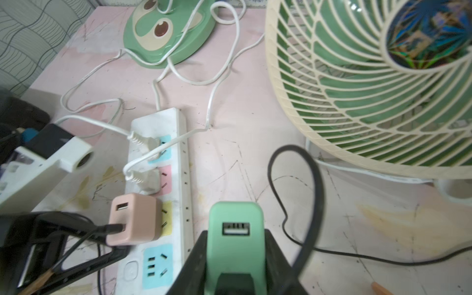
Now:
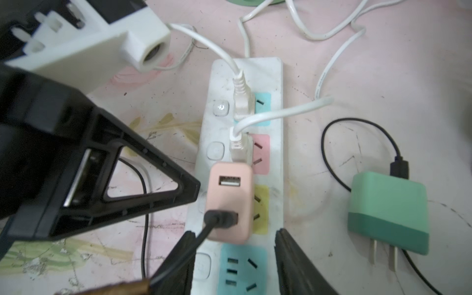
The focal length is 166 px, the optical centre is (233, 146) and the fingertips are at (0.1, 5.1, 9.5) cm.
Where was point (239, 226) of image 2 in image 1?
[126, 231]
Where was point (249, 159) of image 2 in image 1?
[157, 186]
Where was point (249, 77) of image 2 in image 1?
[154, 127]
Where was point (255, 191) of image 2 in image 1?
[162, 207]
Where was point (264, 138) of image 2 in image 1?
[168, 168]
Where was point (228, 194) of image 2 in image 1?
[120, 214]
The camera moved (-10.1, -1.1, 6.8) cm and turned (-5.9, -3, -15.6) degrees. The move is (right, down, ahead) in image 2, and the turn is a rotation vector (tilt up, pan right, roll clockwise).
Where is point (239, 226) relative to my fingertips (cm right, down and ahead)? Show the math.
Same point in image 1: (126, 231)
Lens distortion: small
Without the rotation = (126, 231) rotated by (5.9, 3, 15.6) degrees = (126, 180)
Disparity in x = 126 - 239 = -113 px
Pixels from centre = 126 - 233 = -107 px
Depth = (focal length * move right - pixels from centre * move ahead) / disparity = (166 * (-10.1) - (-107) * 6.8) / (-113) = (-1676.6 - (-727.6)) / (-113) = -949 / (-113) = 8.4 cm
Right of the camera ~ 0.3 cm
Down from the camera ~ 3.8 cm
Offset = (right, down, depth) - fingertips = (0.3, 3.8, 8.4) - (0.1, 5.1, 9.5) = (0.2, -1.3, -1.1) cm
Between the fingers? maybe
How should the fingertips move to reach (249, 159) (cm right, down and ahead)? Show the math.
Same point in image 1: (157, 186)
Lens distortion: small
Without the rotation = (157, 186) rotated by (5.9, 3, 15.6) degrees = (163, 148)
Disparity in x = 163 - 249 = -86 px
Pixels from centre = 163 - 233 = -70 px
Depth = (focal length * move right - pixels from centre * move ahead) / disparity = (166 * (-10.1) - (-70) * 6.8) / (-86) = (-1676.6 - (-476)) / (-86) = -1200.6 / (-86) = 14.0 cm
Right of the camera = (x - centre x) * depth / focal length = (249 - 233) * 14.0 / 166 = 1.3 cm
Down from the camera = (y - centre y) * depth / focal length = (159 - 146) * 14.0 / 166 = 1.1 cm
Offset = (right, down, depth) - fingertips = (1.3, 1.1, 14.0) - (0.1, 5.1, 9.5) = (1.2, -4.0, 4.5) cm
Between the fingers? no
